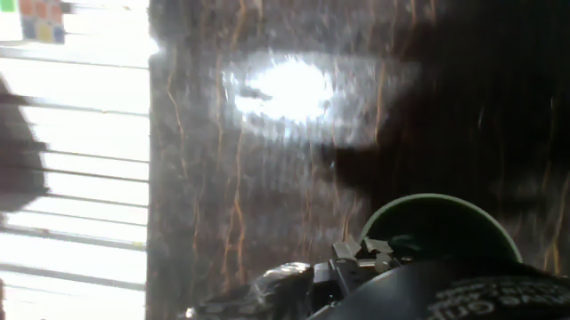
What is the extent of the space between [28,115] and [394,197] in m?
0.374

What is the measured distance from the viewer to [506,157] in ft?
1.160

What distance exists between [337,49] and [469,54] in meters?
0.115

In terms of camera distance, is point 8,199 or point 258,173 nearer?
point 258,173

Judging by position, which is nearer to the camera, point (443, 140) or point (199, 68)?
point (443, 140)

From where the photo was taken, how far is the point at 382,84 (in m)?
0.365

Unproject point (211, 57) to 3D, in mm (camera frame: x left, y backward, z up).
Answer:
(76, -386, 101)

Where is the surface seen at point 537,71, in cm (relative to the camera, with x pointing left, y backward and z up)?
(-21.2, -34.8, 7.8)

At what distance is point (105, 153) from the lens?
40.4 centimetres

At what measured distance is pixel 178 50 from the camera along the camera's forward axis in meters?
0.390

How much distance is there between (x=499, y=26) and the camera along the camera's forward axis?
351 millimetres

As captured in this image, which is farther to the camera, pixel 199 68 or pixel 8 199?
pixel 8 199

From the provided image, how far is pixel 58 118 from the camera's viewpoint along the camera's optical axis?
410 mm

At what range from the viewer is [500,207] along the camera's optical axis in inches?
13.96

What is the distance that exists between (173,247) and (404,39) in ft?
0.956

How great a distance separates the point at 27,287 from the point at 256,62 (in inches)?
13.01

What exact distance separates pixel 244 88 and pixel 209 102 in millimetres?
37

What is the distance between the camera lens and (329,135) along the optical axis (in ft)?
1.223

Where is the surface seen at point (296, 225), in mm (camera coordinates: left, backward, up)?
(-5, -377, -59)

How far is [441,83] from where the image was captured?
359mm

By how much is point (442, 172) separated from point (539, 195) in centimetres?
8.3
